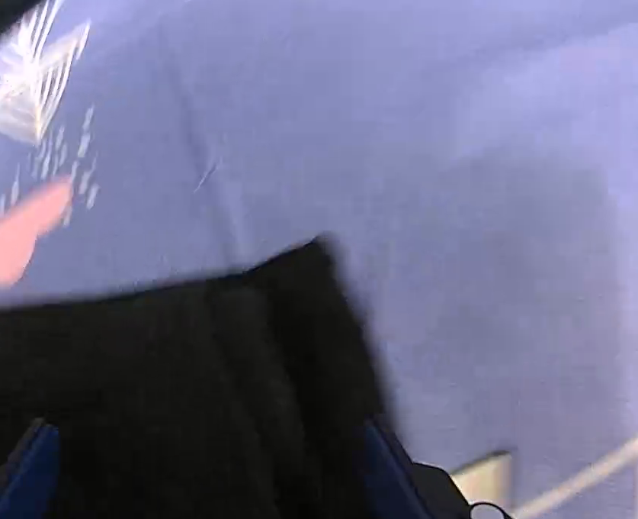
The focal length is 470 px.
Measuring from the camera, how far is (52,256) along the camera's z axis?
8.17 inches

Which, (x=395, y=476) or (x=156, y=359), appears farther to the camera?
(x=156, y=359)

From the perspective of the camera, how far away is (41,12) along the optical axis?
26.5 cm

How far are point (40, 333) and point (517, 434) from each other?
7.98 inches

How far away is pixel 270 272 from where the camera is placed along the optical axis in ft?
0.58

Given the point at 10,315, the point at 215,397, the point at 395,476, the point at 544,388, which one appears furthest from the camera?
the point at 10,315

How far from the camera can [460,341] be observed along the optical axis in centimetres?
15.3

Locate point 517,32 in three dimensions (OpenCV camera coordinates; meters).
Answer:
(0.102, -0.110, 0.197)

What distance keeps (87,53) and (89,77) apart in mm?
23

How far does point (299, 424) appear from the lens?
0.16m

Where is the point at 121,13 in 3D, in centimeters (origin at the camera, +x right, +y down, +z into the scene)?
(-11.6, -16.2, 25.3)

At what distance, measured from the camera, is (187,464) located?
15.4 centimetres

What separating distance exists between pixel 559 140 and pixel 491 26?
70 mm

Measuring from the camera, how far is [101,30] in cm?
25.3

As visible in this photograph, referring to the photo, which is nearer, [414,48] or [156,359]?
[156,359]

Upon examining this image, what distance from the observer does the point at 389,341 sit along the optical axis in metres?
0.16

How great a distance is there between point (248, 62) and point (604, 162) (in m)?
0.17

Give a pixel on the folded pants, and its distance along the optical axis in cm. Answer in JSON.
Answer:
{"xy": [141, 452], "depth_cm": 15.7}
